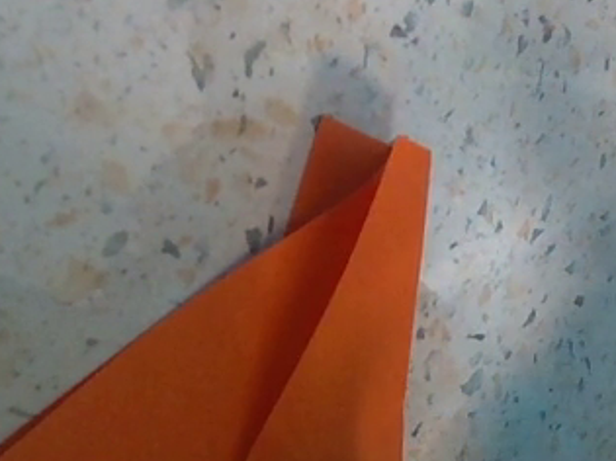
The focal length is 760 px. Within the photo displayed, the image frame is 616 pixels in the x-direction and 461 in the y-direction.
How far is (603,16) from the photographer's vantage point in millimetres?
110

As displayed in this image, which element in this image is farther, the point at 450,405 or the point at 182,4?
the point at 450,405

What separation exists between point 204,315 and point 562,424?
80 millimetres

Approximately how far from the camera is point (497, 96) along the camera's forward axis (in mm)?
98

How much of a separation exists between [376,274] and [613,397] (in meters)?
0.07

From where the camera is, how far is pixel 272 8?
74mm

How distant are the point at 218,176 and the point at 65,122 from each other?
0.01m

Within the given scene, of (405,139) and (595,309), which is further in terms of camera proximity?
(595,309)

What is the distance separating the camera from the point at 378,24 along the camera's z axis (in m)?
0.08

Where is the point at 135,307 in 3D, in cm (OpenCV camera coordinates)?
(-1.6, 0.7, 7.0)

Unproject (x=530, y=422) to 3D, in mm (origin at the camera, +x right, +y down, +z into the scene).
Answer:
(36, 31, 120)

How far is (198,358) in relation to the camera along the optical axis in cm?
7.4

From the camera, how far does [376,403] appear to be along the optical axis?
9.2 cm

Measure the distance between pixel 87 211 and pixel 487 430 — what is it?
73 millimetres

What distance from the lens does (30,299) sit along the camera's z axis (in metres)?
0.06

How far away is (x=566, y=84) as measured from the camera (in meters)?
0.11

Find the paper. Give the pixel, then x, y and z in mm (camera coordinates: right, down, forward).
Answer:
[210,434], at (-10, 21, 76)

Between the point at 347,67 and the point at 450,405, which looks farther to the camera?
the point at 450,405
